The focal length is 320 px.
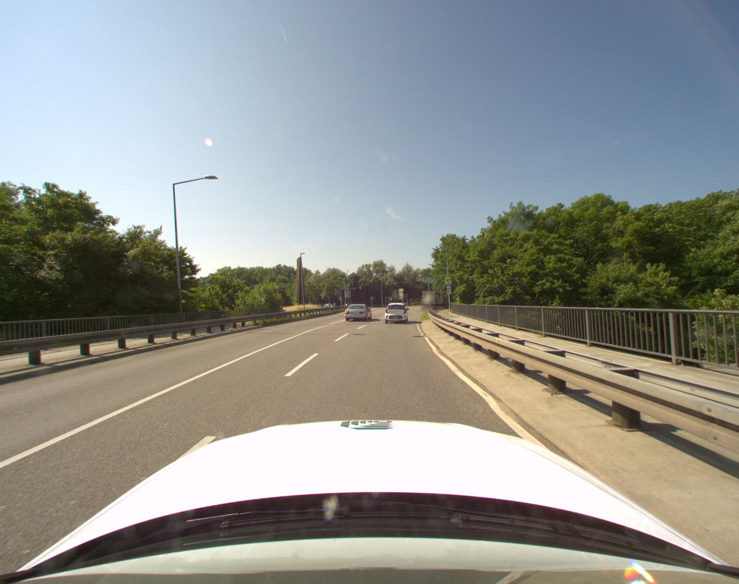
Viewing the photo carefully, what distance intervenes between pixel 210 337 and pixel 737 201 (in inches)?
2551

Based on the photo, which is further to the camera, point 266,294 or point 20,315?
point 266,294

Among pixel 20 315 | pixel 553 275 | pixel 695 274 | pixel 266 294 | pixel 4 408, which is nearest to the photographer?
pixel 4 408

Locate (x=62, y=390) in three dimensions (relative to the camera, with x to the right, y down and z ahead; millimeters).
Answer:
(-5585, 1774, 5542)

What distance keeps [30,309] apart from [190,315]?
6.53 metres

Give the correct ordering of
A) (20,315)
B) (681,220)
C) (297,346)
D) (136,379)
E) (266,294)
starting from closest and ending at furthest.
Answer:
1. (136,379)
2. (297,346)
3. (20,315)
4. (266,294)
5. (681,220)

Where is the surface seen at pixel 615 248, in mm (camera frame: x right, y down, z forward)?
(35305, -6033, 46515)

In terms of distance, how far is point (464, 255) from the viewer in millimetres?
40543

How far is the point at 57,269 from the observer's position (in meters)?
14.9

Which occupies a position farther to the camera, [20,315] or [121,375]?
[20,315]

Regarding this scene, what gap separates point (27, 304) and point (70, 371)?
1055 centimetres

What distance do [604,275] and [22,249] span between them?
156ft

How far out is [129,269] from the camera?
55.5 feet

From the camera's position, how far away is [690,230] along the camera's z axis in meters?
46.5

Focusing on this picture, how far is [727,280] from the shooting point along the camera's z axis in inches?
1551

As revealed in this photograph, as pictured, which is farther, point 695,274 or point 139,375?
point 695,274

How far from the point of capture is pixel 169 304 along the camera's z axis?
19.2m

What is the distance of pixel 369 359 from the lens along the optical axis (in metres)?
8.25

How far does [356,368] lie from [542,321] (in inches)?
277

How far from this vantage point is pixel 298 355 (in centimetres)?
896

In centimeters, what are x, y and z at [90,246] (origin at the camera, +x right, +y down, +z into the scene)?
(-1373, -217, 1526)

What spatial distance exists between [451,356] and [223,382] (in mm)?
5562

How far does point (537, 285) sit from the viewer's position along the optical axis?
31040 millimetres
